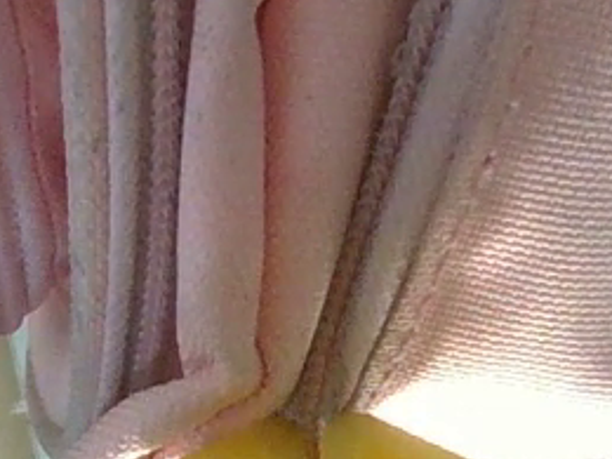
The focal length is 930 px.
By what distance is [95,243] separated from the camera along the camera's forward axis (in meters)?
0.101

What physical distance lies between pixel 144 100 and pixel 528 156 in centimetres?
4.0

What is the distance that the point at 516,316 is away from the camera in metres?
0.106

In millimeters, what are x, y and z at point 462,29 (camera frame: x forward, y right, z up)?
(89, 15, 20)

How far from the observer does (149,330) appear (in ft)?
0.332

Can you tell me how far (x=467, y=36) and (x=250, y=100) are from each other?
22 millimetres

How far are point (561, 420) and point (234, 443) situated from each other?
48mm

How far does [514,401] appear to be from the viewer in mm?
112

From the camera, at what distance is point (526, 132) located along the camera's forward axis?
9.6 cm

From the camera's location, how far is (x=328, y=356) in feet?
0.334

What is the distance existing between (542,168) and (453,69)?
1.6cm

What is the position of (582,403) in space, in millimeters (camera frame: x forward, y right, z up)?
(115, 33, -21)

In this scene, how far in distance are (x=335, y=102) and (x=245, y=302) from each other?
2.2cm

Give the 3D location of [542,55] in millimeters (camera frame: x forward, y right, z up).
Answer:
(93, 24, 18)

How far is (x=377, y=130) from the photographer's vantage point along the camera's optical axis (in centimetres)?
9.5

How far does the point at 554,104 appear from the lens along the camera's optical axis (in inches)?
3.78

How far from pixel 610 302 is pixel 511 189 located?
21 millimetres

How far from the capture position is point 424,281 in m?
0.100
